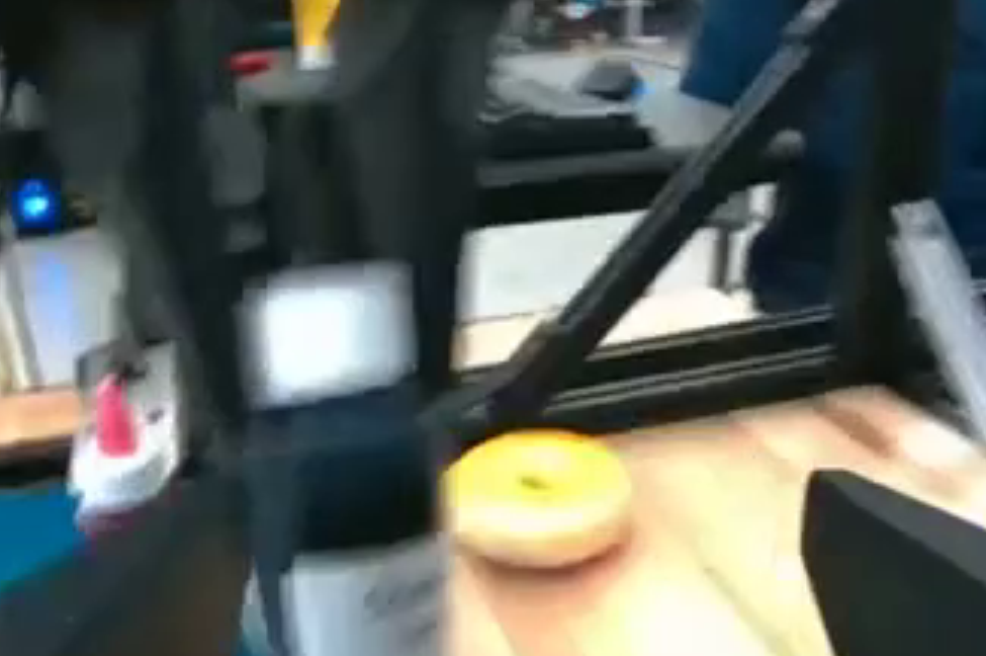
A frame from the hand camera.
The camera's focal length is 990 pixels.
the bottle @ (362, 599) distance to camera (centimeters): 12.8
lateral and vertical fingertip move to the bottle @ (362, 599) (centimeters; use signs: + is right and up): (-2.1, -2.1)
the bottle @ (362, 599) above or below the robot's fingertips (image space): below
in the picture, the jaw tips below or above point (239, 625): above
